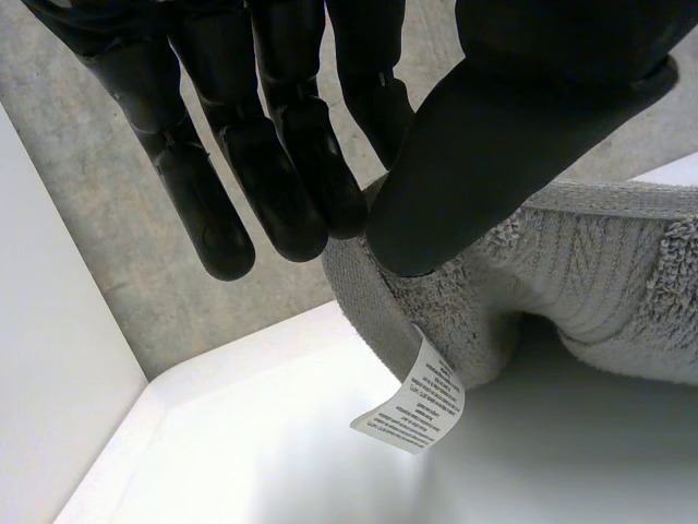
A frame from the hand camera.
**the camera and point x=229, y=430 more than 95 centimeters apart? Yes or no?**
no

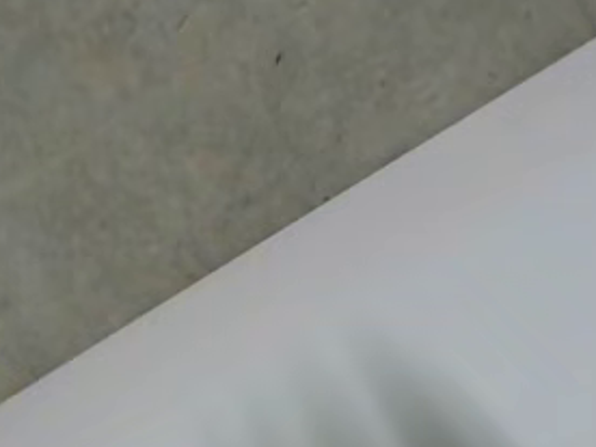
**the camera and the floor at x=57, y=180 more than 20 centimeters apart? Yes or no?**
yes

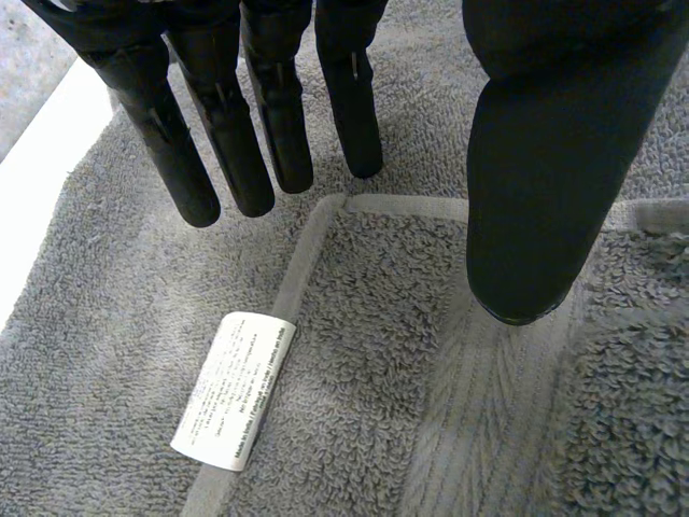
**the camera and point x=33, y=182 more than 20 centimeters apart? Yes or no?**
yes

